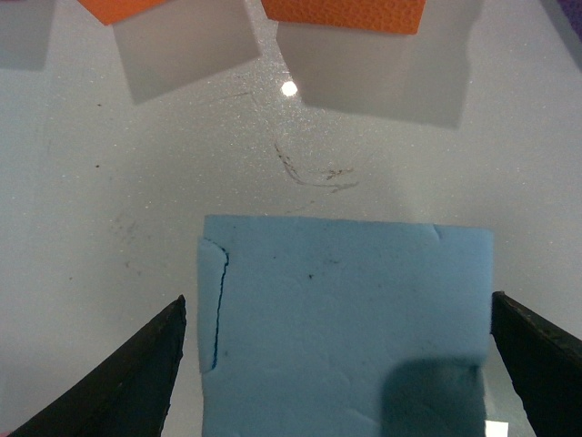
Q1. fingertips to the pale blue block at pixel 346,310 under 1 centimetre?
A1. no

